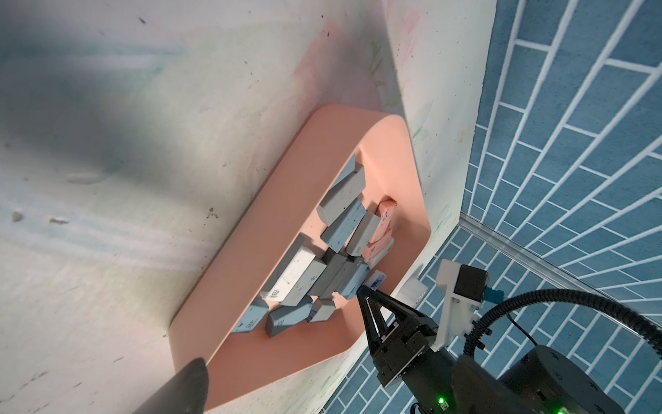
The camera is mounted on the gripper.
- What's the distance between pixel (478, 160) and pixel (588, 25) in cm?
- 28.7 cm
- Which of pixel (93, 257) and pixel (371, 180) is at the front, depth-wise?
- Pixel (93, 257)
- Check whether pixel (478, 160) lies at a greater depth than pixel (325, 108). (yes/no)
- Yes
